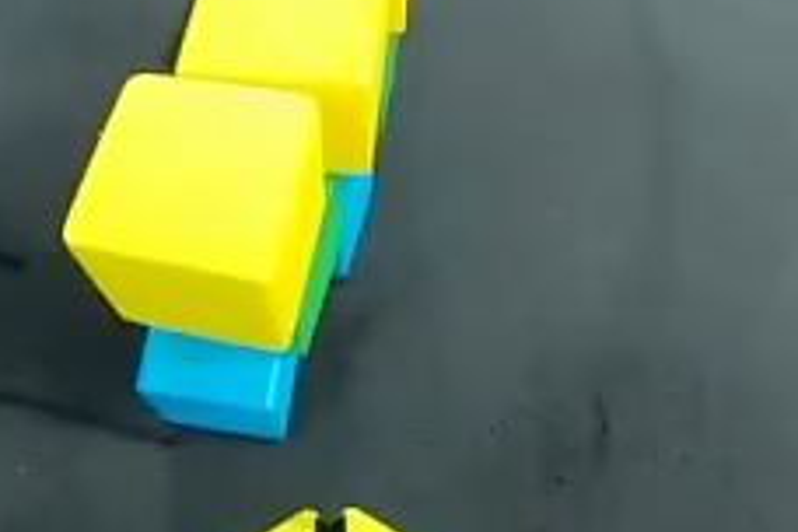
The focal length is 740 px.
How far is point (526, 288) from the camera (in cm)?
18.3
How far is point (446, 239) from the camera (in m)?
0.190
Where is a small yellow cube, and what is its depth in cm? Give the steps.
Position in the image: (288, 12)
Opposite edges: (182, 40), (384, 62)
Span in the image = sqrt((384 - 182)^2 + (62 - 40)^2) = 203 px
Real span ≈ 3.2 cm
Depth = focal length * real span / span in the image = 740 * 3.2 / 203 = 11.7 cm
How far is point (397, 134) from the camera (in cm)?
20.5
